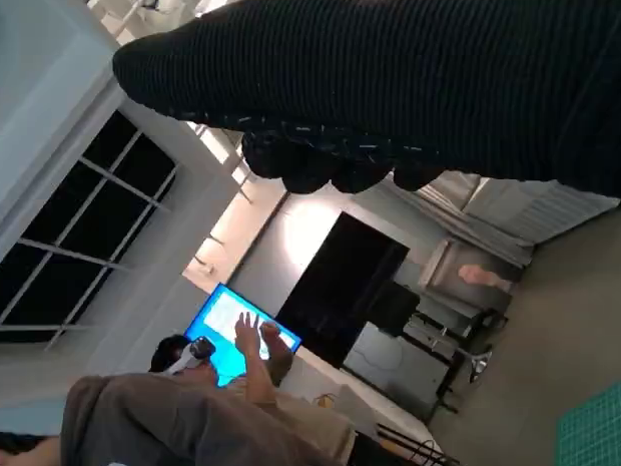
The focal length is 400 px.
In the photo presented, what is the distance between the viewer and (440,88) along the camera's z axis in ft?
0.202

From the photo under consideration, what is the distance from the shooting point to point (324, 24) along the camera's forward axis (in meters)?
0.067

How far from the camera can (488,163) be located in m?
0.064

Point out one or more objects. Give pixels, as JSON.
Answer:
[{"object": "blue screen", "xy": [231, 328]}, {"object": "person", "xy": [177, 422]}]

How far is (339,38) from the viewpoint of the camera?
0.066 meters

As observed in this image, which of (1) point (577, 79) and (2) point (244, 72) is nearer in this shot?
(1) point (577, 79)

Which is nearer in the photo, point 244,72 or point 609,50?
point 609,50

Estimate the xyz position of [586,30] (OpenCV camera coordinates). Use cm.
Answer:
(3.5, -2.6, 5.1)

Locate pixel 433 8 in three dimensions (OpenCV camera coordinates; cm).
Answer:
(1.9, -3.4, 6.2)

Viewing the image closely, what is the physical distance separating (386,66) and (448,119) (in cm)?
1.3

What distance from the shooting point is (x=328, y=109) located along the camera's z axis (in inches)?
2.78

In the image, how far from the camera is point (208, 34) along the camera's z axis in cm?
7.7

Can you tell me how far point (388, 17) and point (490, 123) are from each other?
2.3 centimetres

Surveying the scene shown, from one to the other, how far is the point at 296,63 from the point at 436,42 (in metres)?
0.023

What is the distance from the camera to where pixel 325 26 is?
0.067m

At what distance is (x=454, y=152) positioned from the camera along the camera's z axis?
0.065 m

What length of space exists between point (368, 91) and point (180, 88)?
40 millimetres
